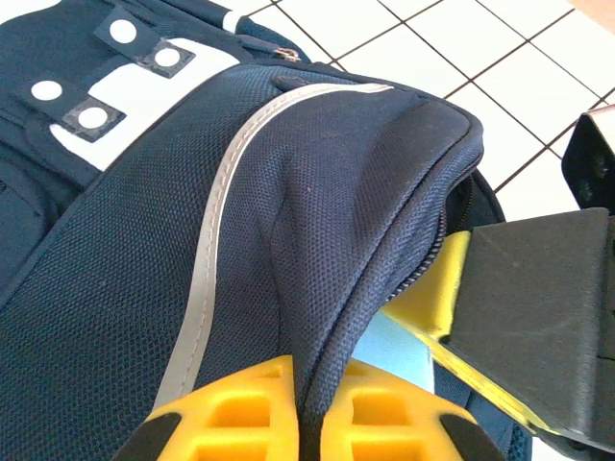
<question>Of the two, the spot at pixel (523, 336) and the spot at pixel (415, 423), which is closest to the camera?</question>
<answer>spot at pixel (415, 423)</answer>
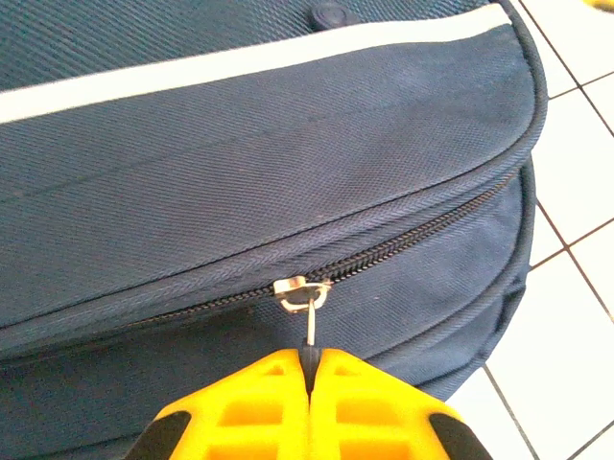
<question>Of the two, the spot at pixel (587, 347) and the spot at pixel (266, 381), which is closest to the camera?</question>
<answer>spot at pixel (266, 381)</answer>
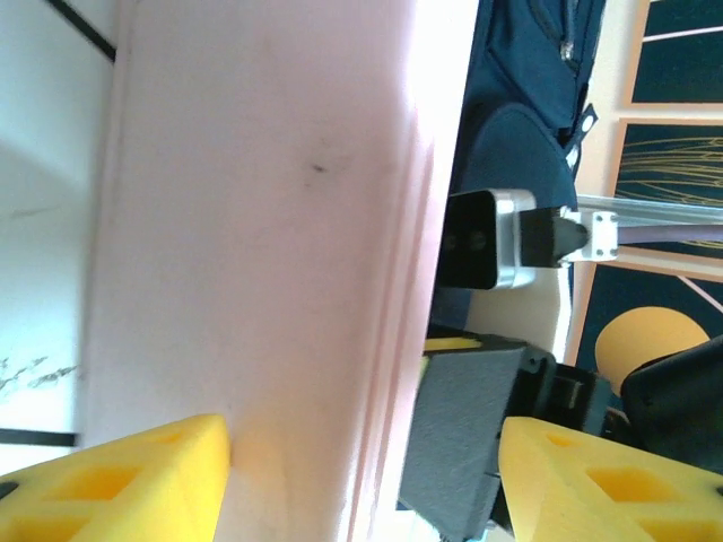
<question>Of the two, the spot at pixel (488, 364) and the spot at pixel (271, 512), which is closest to the camera?</question>
<answer>spot at pixel (271, 512)</answer>
